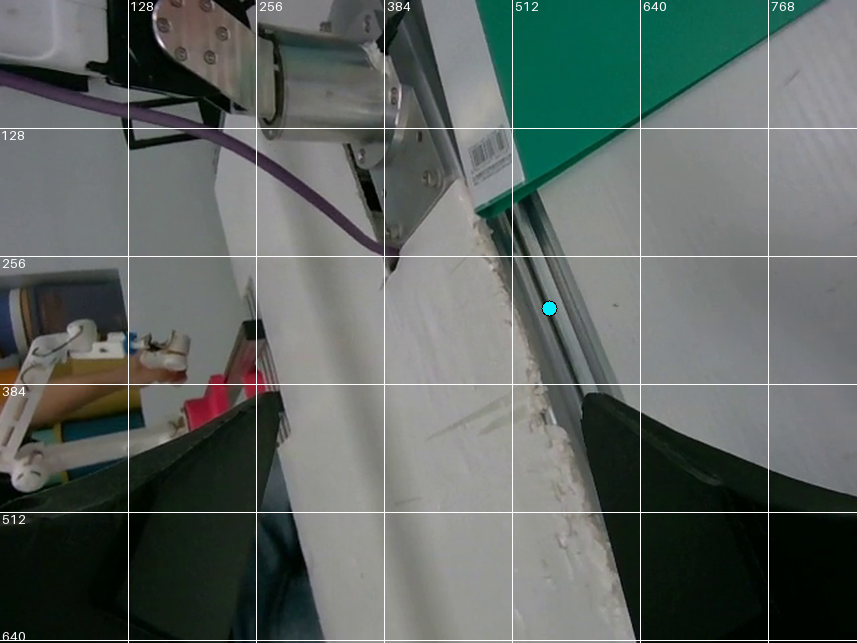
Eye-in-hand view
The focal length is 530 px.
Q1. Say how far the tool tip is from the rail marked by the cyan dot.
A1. Distance is 5.1 inches.

